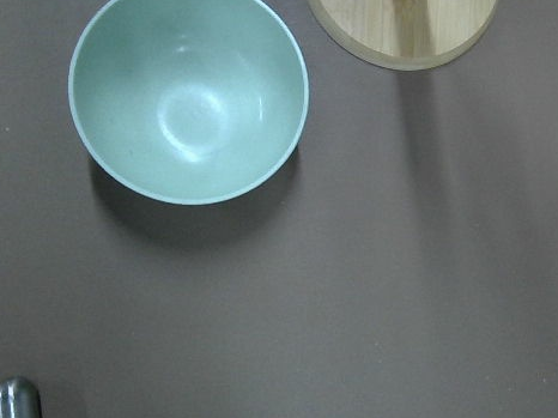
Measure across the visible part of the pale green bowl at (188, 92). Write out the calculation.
Physical size ≈ 13.3 cm
Opposite edges: (68, 89), (308, 89)
Size in the image = 308 - 68 = 240 px
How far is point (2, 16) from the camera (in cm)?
35.7
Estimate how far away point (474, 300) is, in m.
0.389
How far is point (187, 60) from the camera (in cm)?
35.9
